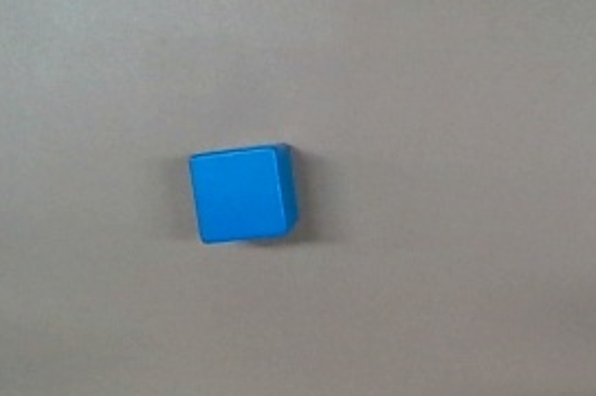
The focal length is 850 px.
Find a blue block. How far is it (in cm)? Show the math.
Pixel: (245, 185)
Endpoints: (193, 200), (296, 188)
Span in pixels = √((296 − 193)² + (200 − 188)²) = 104 px
Physical span ≈ 5.6 cm
Distance = focal length × physical span / span in pixels = 850 × 5.6 / 104 = 45.8 cm
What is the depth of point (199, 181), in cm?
45.9
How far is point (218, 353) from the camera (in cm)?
53.3
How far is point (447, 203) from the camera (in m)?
0.51
